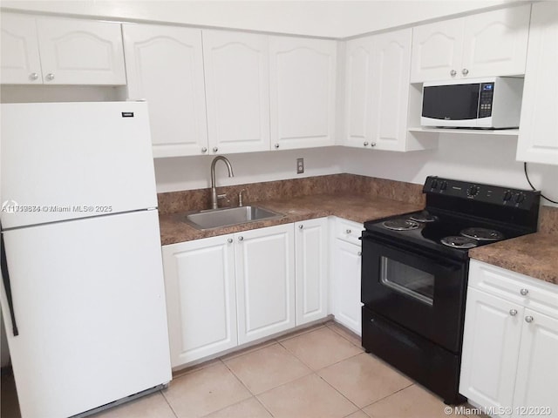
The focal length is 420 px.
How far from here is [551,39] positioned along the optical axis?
1866mm

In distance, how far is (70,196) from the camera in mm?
1892

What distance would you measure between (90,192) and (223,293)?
0.99 metres

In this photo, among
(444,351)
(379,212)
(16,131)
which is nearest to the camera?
(16,131)

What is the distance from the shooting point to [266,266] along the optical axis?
2664mm

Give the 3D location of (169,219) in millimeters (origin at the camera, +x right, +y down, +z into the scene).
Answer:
(-688, 69, 2666)

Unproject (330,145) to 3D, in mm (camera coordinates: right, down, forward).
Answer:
(380, -471, 3160)

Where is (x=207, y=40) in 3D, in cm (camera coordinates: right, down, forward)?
(-42, -99, 250)

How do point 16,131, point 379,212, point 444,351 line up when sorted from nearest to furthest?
1. point 16,131
2. point 444,351
3. point 379,212

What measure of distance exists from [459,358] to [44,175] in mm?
2129

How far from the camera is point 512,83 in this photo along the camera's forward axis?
2.15m

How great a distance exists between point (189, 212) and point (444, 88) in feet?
5.68

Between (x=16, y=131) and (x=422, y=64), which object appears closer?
(x=16, y=131)

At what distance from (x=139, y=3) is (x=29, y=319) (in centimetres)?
173

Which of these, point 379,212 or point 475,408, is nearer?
point 475,408

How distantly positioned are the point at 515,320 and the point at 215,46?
214 centimetres

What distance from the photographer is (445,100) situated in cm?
232

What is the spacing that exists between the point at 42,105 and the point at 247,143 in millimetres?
1262

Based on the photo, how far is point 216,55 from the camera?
8.36ft

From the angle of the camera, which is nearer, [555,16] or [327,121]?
[555,16]

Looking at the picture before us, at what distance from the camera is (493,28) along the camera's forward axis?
6.87 ft

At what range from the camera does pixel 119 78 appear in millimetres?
2301

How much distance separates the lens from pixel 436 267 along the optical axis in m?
2.11
